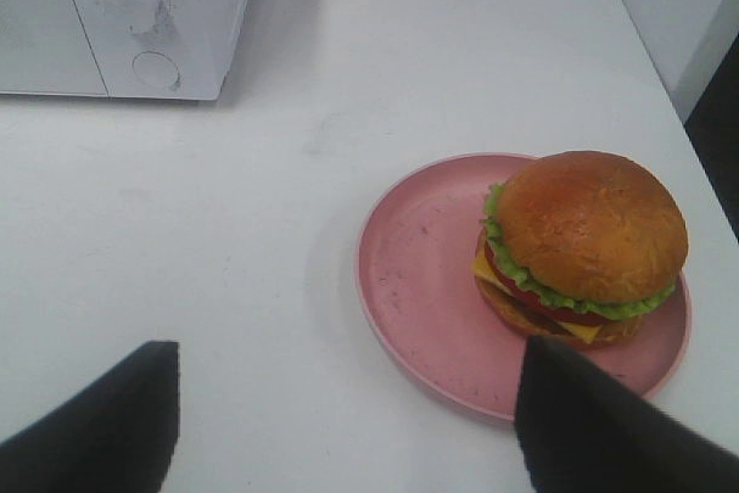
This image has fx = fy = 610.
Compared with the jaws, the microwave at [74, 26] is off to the left.
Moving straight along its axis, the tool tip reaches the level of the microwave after thirty-nine centimetres.
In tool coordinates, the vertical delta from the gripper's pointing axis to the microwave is five centimetres up.
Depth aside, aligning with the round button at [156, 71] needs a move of fifteen centimetres to the left and one centimetre up.
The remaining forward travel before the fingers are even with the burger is twenty centimetres.
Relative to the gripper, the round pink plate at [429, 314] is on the right.
